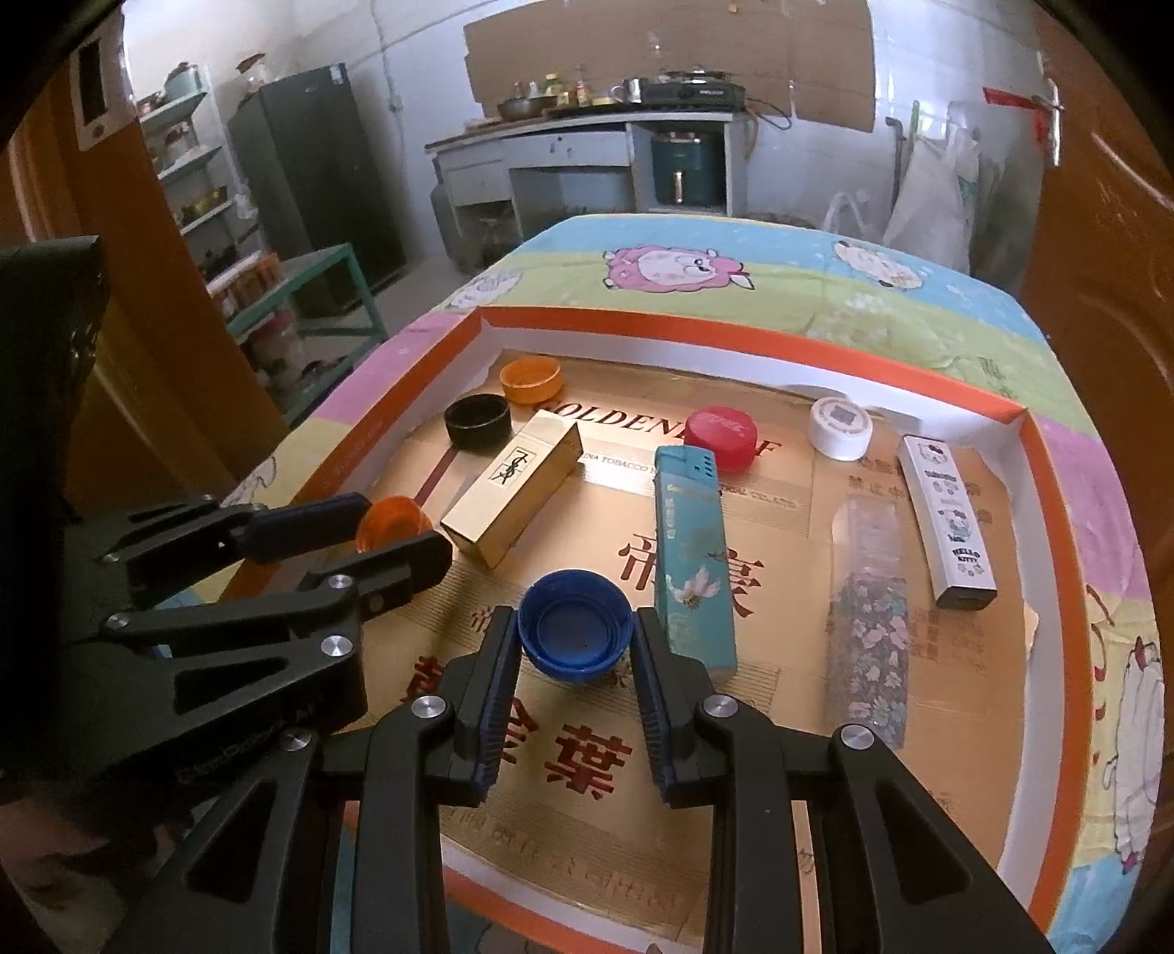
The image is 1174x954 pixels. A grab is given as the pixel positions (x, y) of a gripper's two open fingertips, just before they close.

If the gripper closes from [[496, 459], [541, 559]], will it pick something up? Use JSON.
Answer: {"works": true}

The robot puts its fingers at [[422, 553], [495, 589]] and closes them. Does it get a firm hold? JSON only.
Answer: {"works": true}

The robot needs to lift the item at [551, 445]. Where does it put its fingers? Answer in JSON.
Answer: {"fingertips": [[466, 473], [575, 545]]}

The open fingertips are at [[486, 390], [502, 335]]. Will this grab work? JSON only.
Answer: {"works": false, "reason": "misses"}

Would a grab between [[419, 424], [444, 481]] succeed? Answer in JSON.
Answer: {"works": false, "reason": "misses"}

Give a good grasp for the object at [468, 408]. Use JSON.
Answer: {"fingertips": [[464, 456], [488, 390]]}

